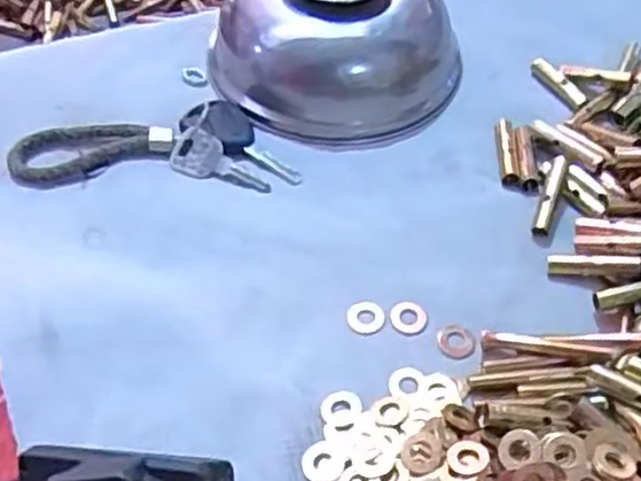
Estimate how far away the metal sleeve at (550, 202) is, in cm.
39.0
